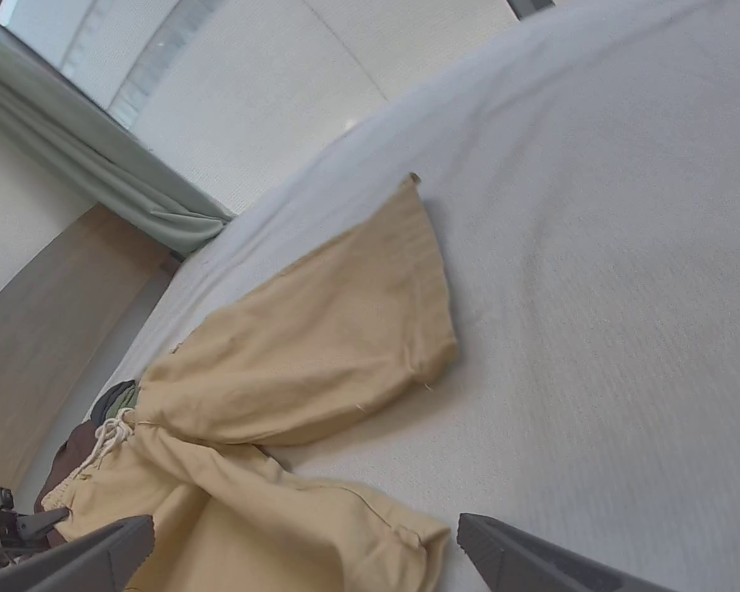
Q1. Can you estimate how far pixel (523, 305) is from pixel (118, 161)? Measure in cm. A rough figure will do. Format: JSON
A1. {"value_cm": 137}

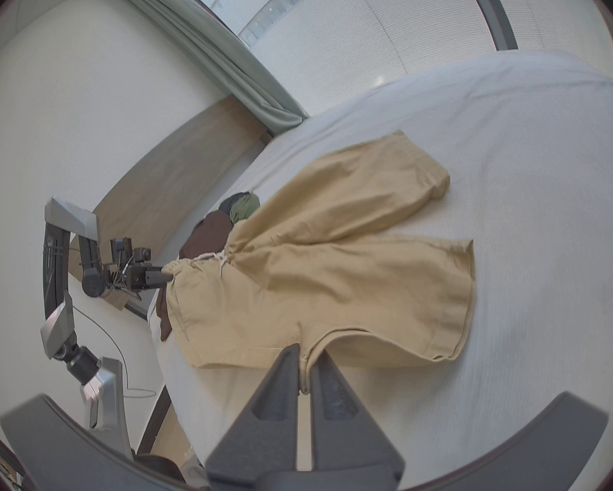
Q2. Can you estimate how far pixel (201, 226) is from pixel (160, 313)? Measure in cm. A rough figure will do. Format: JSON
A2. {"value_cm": 33}

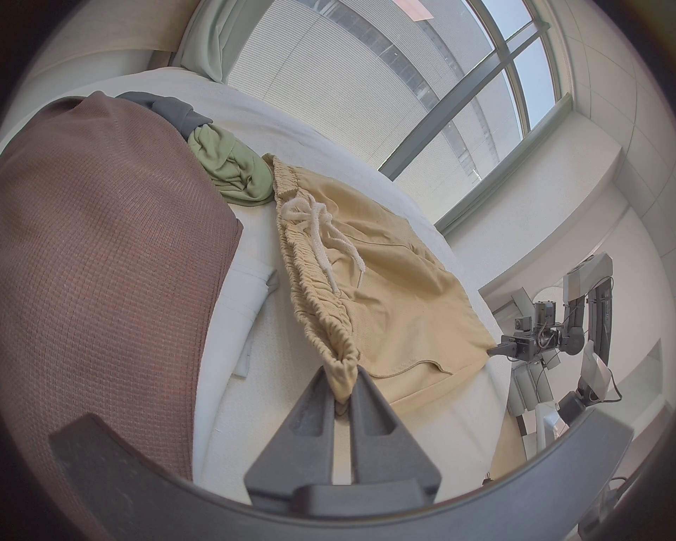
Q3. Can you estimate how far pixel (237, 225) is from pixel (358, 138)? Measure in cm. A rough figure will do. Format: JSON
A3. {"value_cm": 133}

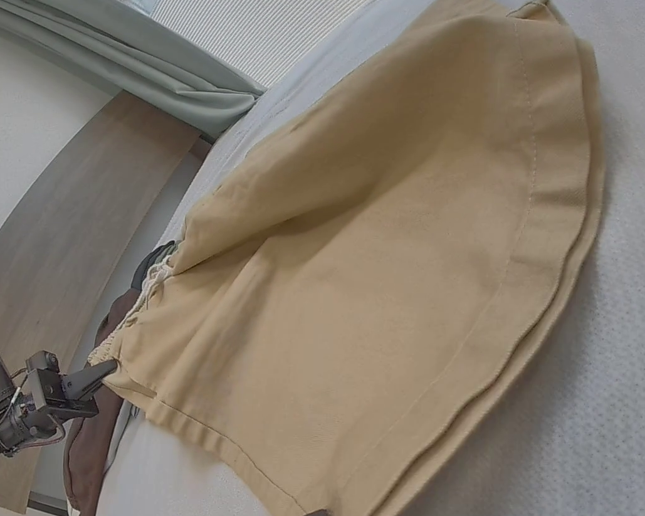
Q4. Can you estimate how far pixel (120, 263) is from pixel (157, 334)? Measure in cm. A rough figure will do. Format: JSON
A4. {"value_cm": 87}

